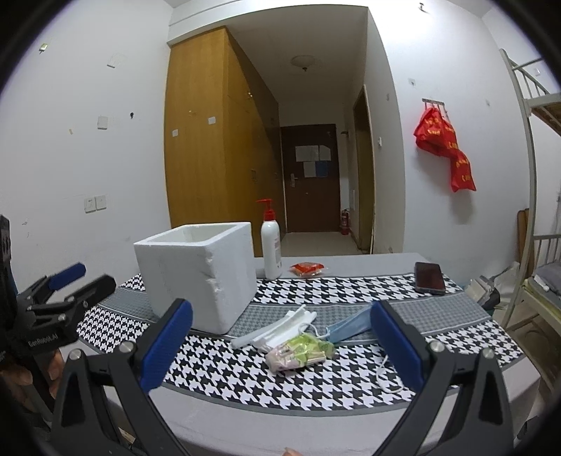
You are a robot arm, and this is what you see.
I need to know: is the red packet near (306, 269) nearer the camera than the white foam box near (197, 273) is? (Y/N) N.
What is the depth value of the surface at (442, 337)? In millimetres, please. It's roughly 248 millimetres from the lens.
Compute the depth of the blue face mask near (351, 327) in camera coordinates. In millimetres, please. Around 298 millimetres.
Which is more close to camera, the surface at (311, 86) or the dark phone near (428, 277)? Looks like the dark phone near (428, 277).
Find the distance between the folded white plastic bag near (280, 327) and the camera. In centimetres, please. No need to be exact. The camera is 31 centimetres from the folded white plastic bag near (280, 327).
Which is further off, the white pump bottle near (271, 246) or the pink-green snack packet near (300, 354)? I think the white pump bottle.
